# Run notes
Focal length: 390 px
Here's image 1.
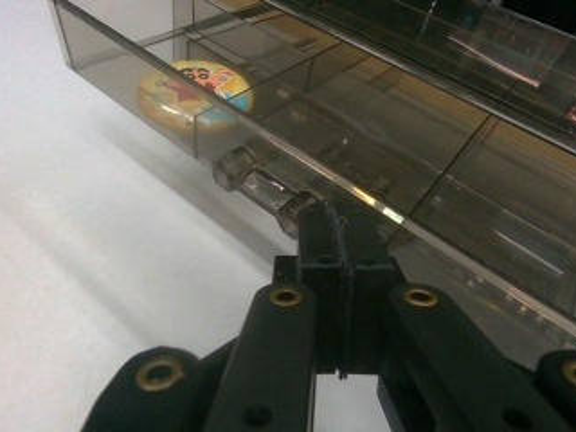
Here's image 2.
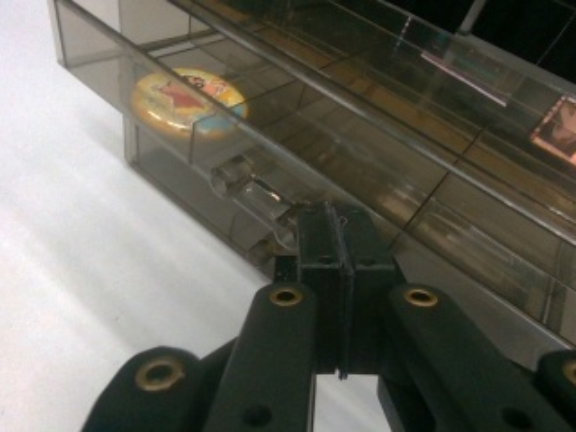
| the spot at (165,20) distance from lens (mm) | 150 |
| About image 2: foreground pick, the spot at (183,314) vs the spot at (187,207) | spot at (183,314) |
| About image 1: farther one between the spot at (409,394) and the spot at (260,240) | spot at (260,240) |
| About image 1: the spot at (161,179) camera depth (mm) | 222 |
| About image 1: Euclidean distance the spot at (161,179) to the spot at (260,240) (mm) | 69 |
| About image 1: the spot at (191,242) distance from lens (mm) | 196 |
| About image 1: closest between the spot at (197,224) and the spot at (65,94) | spot at (197,224) |
